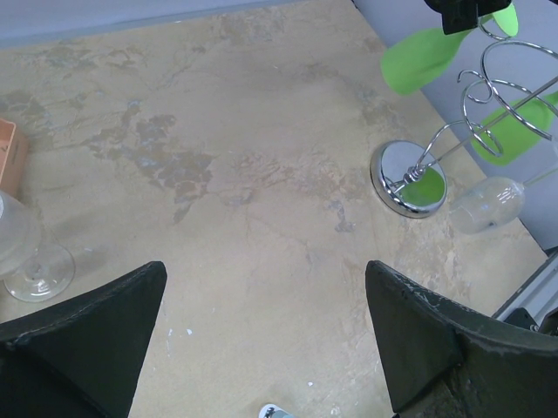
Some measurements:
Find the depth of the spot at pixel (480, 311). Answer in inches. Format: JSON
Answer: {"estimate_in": 21.4}
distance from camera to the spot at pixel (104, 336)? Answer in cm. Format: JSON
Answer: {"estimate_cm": 9.6}
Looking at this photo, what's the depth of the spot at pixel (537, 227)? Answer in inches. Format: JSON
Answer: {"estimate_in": 26.3}
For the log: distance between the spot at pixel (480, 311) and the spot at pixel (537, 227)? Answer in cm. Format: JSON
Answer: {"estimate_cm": 25.9}
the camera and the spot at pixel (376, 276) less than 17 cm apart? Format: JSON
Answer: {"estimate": true}
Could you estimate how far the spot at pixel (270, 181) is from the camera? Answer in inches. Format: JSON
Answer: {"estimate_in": 20.4}
